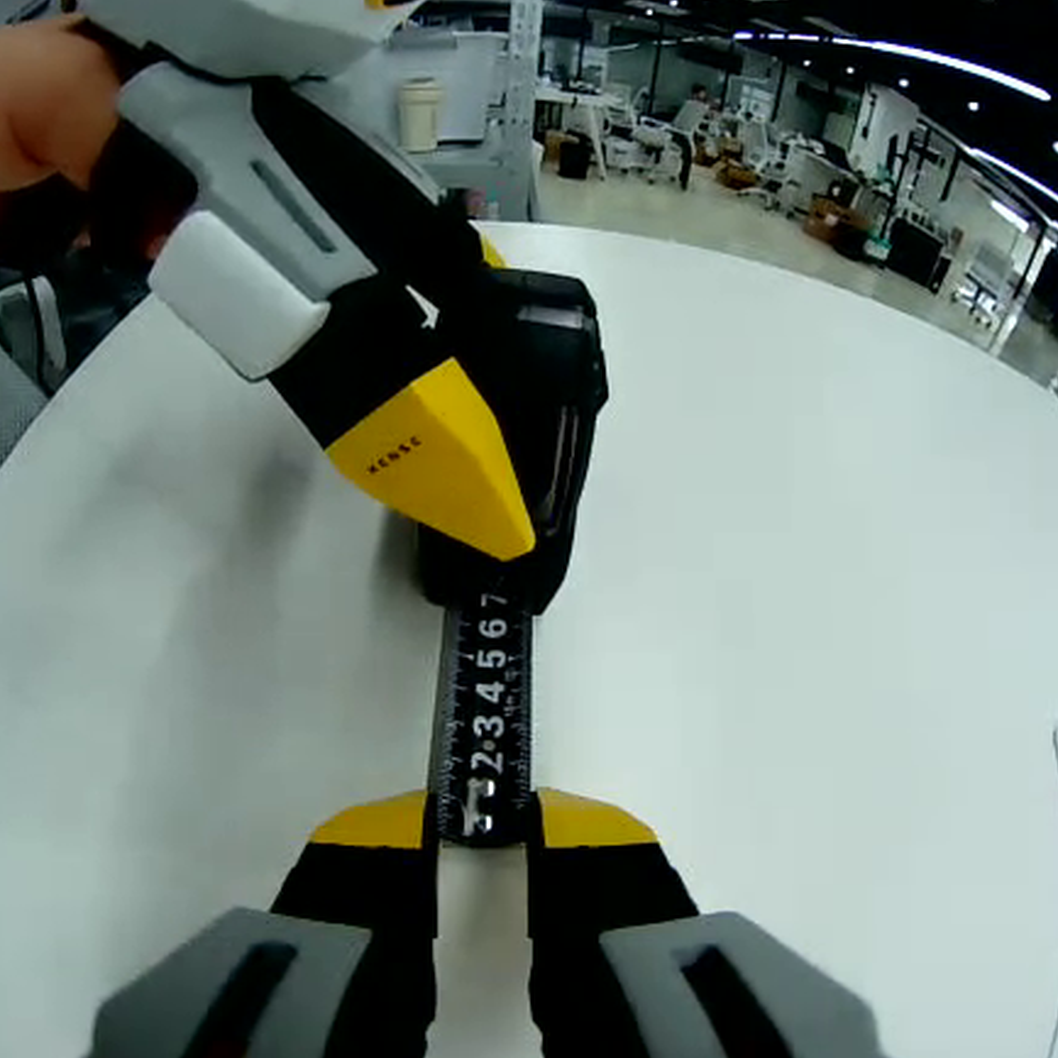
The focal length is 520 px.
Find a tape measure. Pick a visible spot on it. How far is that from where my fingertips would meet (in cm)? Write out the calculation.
Where the fingertips would meet: at (508, 782), depth ≈ 12.5 cm
Tape measure: at (485, 673), depth ≈ 13.5 cm
Forward = object depth − fingertip depth = 13.5 − 12.5 = 1.0 cm
Right of the fingertips ≈ -0.6 cm
Down from the fingertips ≈ -2.8 cm
Straight-line distance = √(forward² + right² + down²) = √(1.0² + (-0.6)² + (-2.8)²) = 3.0 cm
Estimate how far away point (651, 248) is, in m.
0.372
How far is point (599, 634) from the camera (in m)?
0.157
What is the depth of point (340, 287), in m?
0.079
